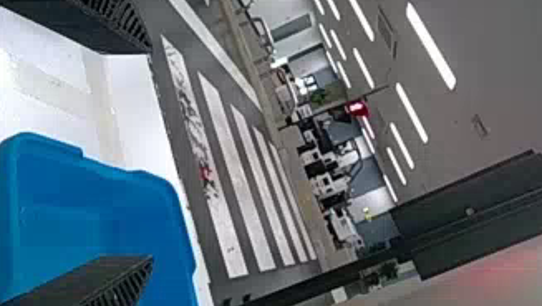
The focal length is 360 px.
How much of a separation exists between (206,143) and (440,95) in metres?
3.401

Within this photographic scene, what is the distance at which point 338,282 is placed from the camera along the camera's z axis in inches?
62.01

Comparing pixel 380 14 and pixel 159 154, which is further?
pixel 380 14

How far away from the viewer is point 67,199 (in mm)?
385

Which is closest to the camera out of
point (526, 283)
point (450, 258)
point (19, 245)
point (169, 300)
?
point (19, 245)

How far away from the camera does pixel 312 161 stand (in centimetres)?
862.4

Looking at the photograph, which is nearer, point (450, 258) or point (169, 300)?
point (169, 300)

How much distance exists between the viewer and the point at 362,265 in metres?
1.528

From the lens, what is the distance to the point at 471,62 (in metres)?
3.638

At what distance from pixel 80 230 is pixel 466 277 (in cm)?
222.4

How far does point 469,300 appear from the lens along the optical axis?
2.012 metres

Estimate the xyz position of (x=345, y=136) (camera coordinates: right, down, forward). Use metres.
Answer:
(1.724, -0.382, 8.260)

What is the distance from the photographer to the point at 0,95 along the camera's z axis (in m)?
0.381

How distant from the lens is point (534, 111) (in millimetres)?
2921

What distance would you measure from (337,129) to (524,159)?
6.763 m

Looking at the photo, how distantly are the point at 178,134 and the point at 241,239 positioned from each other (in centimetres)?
106.3

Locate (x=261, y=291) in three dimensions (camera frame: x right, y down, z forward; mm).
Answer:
(-83, 1194, 3085)

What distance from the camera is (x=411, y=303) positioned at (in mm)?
2095

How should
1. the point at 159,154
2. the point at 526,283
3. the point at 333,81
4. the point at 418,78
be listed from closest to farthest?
the point at 159,154 < the point at 526,283 < the point at 418,78 < the point at 333,81

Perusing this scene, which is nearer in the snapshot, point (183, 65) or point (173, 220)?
point (173, 220)

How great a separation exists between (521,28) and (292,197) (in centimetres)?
459.4

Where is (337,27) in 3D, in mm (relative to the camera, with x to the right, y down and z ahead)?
(1361, -2585, 7316)

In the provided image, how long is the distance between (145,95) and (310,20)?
733.3cm
